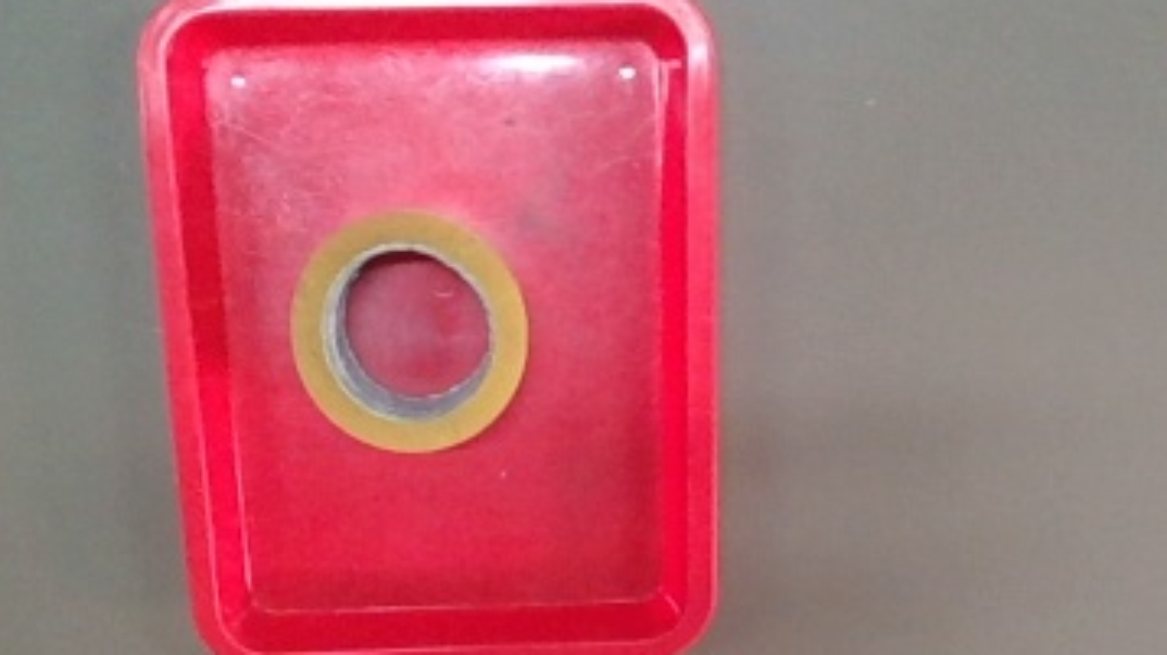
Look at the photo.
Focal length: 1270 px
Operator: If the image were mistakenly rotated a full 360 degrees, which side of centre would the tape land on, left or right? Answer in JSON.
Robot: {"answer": "left"}
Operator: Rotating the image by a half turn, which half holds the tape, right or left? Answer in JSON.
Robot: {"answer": "right"}
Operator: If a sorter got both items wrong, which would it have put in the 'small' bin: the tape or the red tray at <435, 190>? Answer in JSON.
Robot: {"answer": "the red tray"}
